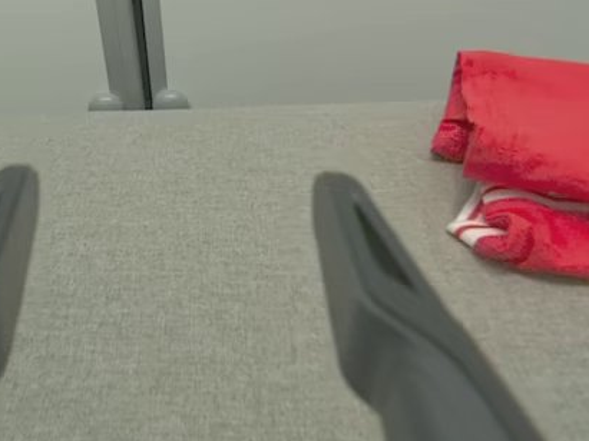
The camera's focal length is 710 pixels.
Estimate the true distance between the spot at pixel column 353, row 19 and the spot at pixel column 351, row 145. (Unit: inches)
13.1

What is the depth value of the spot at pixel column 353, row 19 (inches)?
27.1

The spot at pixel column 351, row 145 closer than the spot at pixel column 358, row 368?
no

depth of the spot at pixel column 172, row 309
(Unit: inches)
10.7

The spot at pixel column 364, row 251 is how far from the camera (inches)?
3.6

